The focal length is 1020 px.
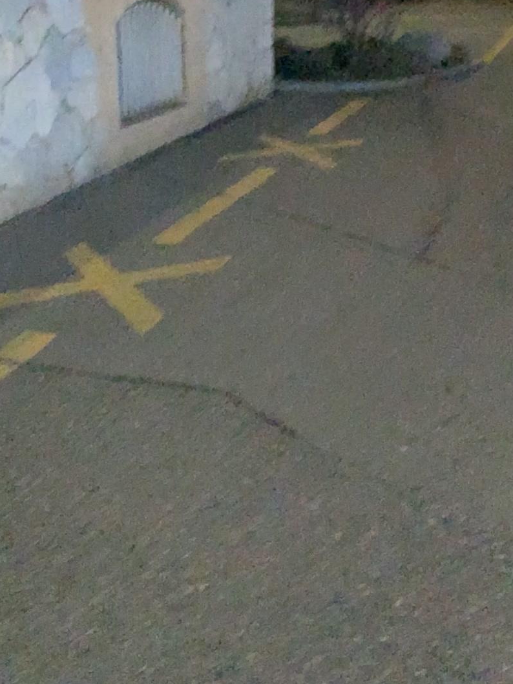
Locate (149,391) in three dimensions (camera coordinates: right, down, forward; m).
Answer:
(-0.36, 0.17, 3.52)

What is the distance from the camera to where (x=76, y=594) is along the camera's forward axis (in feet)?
8.14

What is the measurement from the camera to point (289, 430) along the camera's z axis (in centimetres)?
326

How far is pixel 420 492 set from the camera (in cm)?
291

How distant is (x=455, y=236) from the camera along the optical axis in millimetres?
4980

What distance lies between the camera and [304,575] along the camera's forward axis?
2569 millimetres

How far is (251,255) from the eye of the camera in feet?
15.6

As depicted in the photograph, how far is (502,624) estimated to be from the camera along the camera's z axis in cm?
240

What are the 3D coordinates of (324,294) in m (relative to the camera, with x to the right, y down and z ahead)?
(0.29, -0.20, 4.34)

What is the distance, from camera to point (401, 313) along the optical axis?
4.16 m

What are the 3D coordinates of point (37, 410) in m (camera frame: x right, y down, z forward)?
(-0.71, 0.22, 3.37)

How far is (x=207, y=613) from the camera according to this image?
243 centimetres
